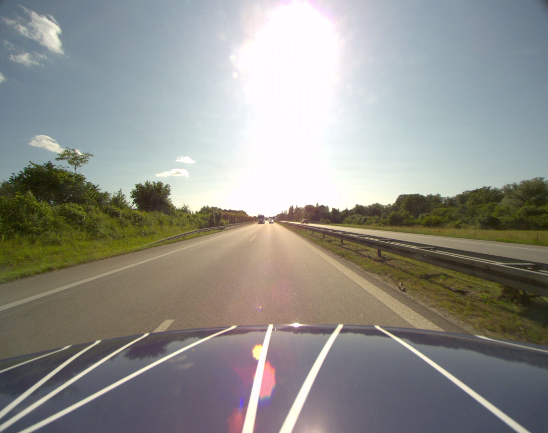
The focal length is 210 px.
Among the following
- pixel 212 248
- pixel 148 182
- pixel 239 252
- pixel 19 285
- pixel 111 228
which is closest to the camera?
pixel 19 285

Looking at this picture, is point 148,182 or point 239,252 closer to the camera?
point 239,252

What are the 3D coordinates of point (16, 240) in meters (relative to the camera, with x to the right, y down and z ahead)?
(-11.98, 1.13, 9.35)

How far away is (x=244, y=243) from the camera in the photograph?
14.4 m

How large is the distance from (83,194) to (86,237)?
16.7 ft

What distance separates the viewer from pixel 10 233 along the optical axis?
9452mm

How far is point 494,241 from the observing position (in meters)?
14.7

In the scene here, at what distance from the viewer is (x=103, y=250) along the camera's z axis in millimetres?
12650

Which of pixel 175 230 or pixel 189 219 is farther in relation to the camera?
pixel 189 219

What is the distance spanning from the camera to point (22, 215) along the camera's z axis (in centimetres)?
1029

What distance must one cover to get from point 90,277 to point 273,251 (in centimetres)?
731

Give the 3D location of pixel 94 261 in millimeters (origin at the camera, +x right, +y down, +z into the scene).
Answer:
(-8043, 2013, 9062)

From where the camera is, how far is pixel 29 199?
11123mm

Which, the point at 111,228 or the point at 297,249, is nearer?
the point at 297,249

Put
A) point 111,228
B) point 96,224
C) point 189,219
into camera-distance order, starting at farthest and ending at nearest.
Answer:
point 189,219 > point 111,228 > point 96,224

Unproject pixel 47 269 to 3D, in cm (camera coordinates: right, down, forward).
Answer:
(-816, 190, 723)

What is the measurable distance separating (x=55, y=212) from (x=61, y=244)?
9.33ft

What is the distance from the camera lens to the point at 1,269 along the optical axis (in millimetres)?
7912

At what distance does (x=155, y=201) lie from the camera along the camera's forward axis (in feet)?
87.9

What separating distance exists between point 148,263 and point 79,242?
7.35m

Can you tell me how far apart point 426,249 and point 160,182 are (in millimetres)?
30225

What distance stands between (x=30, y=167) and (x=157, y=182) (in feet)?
47.6

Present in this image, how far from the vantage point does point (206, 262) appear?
830cm
